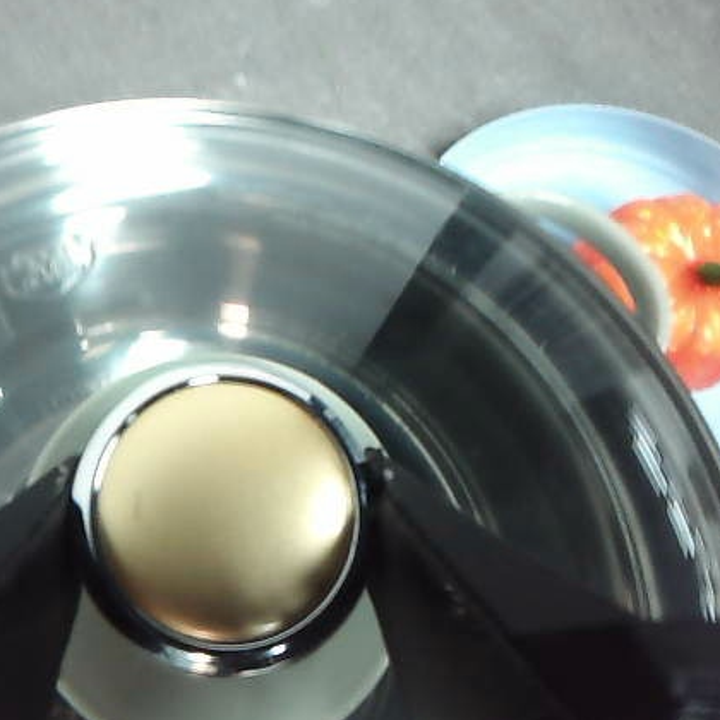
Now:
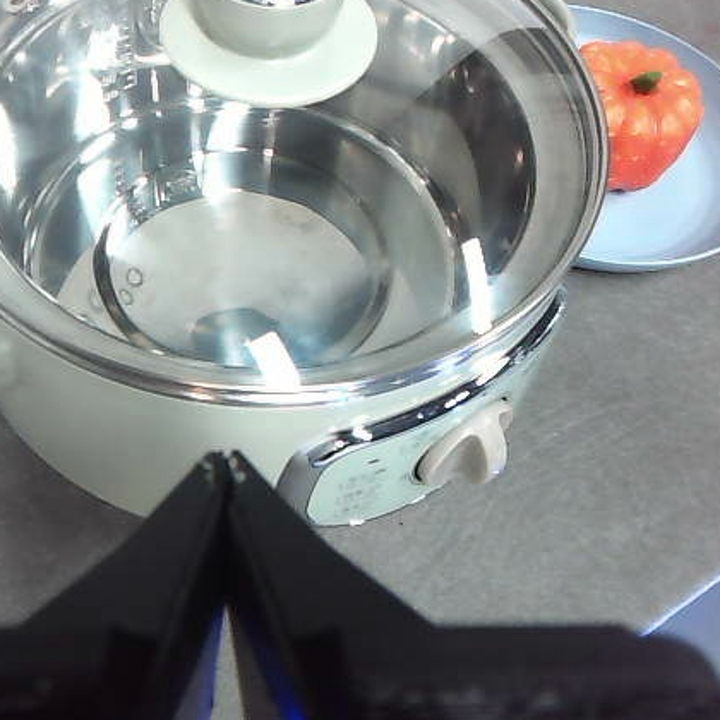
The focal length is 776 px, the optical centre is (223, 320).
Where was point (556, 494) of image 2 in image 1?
out of view
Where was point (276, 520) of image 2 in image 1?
on the gripper
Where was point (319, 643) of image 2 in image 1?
on the gripper
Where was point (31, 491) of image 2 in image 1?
out of view
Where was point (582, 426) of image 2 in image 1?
out of view
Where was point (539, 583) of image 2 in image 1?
out of view
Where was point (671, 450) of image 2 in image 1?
out of view
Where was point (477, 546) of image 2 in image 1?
out of view
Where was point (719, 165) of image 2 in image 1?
out of view
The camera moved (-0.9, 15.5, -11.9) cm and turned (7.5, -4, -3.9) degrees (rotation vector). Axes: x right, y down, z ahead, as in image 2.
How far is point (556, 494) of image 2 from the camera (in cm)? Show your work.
Same point in image 1: out of view, so can't triangulate
Depth by eye ≈ 34.5 cm
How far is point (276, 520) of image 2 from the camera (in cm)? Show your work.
Same point in image 1: it moves with the camera, so can't triangulate
Depth by eye ≈ 10.3 cm
